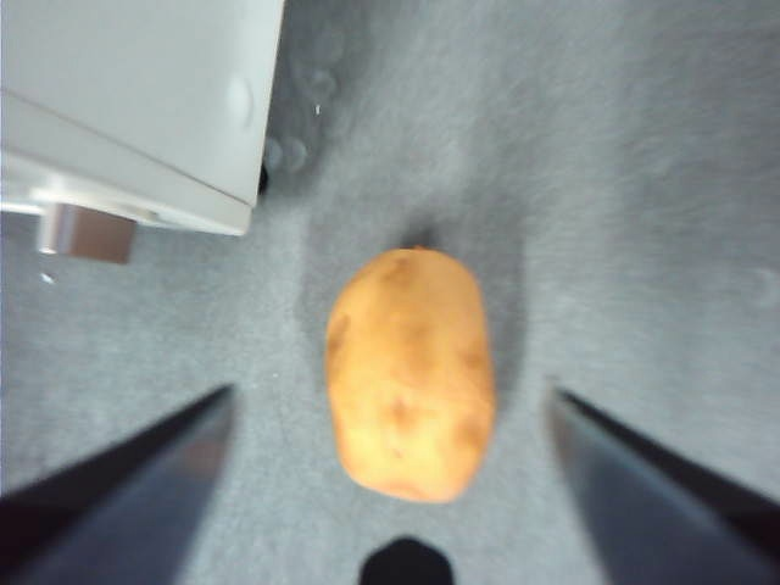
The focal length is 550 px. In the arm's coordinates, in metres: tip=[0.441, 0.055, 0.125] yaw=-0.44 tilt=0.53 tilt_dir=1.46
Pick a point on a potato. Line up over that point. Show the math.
Potato: pixel (407, 352)
Spot straight below the gripper: (426, 387)
Offset right in the image ~ -0.007 m
Offset up in the image ~ 0.012 m
Image right, in the arm's axes = (cos(yaw), sin(yaw)) = (cos(-0.44), sin(-0.44)) = (0.905, -0.426)
Image up, in the arm's axes = (-sin(yaw), cos(yaw)) = (0.426, 0.905)
Move = offset right * image right + offset up * image up = -0.007 * (0.905, -0.426) + 0.012 * (0.426, 0.905) = (-0.001, 0.014) m
Target = tip + move = (0.441, 0.055) + (-0.001, 0.014) = (0.440, 0.069) m
Length of the move = sqrt((-0.001)**2 + 0.014**2) = 0.014 m
Lined up before the move (within 0.02 m)? 0.014 < 0.02, so yes
